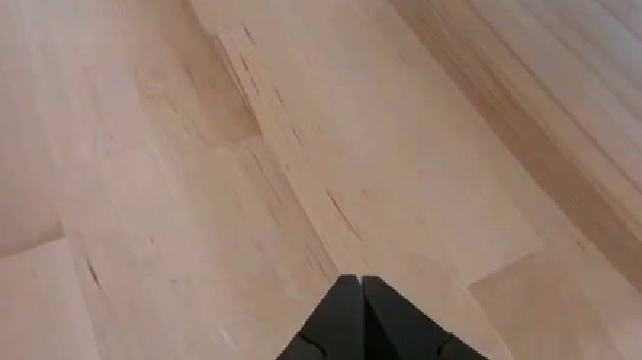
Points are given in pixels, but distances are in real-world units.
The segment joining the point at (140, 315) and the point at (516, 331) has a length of 5.8 inches.
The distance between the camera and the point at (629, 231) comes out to 8.8 inches.
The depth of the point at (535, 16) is 12.2 inches.
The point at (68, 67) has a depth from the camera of 9.1 inches.
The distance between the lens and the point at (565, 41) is 11.8 inches.
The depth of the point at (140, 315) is 6.7 inches.
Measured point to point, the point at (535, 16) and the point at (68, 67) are 10.9 inches apart.
